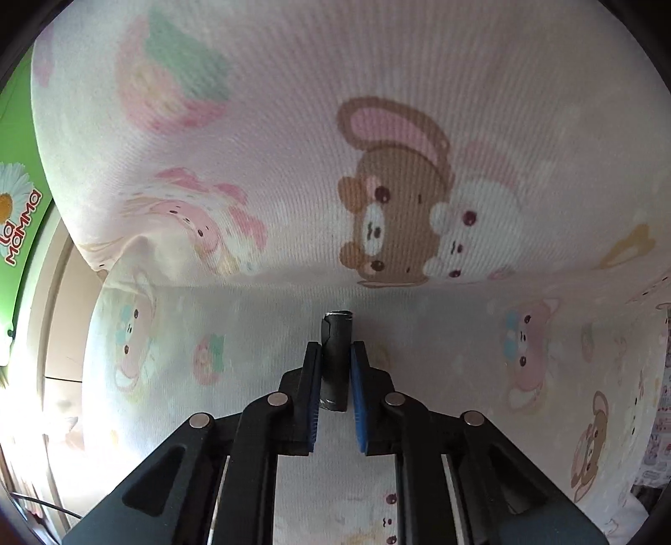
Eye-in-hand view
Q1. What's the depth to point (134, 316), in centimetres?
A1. About 14.4 centimetres.

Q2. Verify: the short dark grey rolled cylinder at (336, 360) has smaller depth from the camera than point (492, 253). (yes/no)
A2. No.

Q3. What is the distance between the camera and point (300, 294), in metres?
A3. About 0.137 metres.

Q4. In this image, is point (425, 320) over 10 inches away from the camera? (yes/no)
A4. No.

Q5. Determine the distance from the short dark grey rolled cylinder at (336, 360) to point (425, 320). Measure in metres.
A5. About 0.053 metres.

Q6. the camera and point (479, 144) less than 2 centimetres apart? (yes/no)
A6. No.

